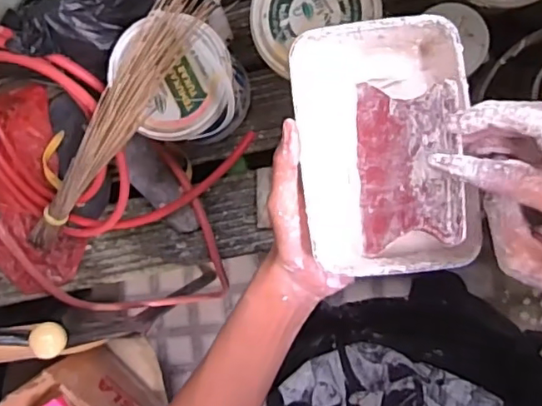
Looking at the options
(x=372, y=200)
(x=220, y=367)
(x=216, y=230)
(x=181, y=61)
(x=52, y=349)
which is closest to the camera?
(x=372, y=200)

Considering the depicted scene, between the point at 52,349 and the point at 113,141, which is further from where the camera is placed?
the point at 113,141

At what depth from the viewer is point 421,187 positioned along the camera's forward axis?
36.5 centimetres

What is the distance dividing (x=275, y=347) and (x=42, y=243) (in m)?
0.75

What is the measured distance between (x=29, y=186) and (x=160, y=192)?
27.6 cm

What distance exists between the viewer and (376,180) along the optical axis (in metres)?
0.40

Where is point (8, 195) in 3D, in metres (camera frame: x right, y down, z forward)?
(-0.504, -0.015, 1.103)

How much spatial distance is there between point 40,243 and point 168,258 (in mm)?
246

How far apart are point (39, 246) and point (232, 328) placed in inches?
29.19

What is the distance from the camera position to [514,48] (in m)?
0.77

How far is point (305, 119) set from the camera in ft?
1.31

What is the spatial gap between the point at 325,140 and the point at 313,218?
0.06 metres

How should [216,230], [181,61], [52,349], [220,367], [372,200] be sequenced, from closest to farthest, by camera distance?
[372,200] → [220,367] → [52,349] → [181,61] → [216,230]

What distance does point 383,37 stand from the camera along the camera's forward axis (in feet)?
1.33

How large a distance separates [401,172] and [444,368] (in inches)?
7.75

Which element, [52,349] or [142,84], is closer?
[52,349]

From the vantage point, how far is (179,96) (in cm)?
84.4

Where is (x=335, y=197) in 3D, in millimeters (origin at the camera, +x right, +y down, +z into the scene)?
(47, -4, 420)

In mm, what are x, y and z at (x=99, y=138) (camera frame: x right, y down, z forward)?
(-252, -95, 844)

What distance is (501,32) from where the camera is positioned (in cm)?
86.0

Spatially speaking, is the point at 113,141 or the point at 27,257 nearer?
the point at 113,141

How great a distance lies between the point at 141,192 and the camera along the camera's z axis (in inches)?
40.73

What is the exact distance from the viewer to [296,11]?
81.5 cm
